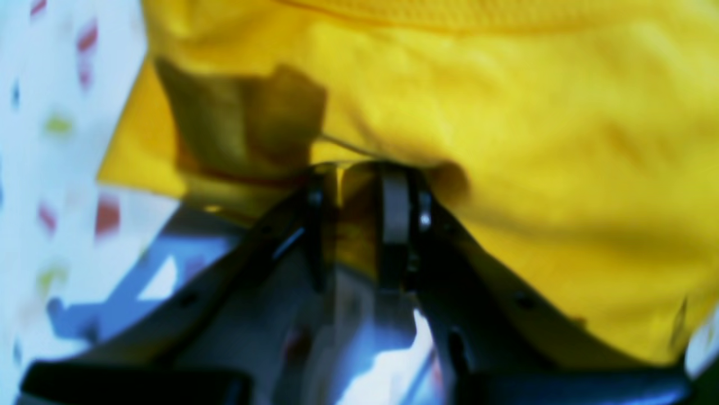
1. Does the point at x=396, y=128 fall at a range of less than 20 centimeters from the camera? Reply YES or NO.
YES
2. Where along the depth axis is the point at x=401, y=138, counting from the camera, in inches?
About 4.0 inches
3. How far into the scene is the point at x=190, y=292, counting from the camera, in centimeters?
About 6.3 centimeters
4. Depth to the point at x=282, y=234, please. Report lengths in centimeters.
About 8.4 centimeters
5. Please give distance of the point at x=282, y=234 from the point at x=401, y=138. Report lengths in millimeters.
About 50 millimeters
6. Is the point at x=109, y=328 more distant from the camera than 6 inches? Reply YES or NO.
NO
